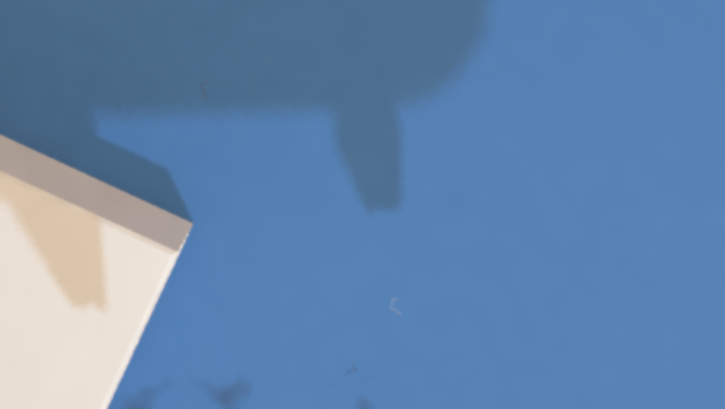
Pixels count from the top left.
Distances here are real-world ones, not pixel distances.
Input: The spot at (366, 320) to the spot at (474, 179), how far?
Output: 4.0 centimetres
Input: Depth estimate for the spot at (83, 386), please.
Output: 22.7 centimetres
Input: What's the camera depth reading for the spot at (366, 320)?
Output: 25.4 centimetres
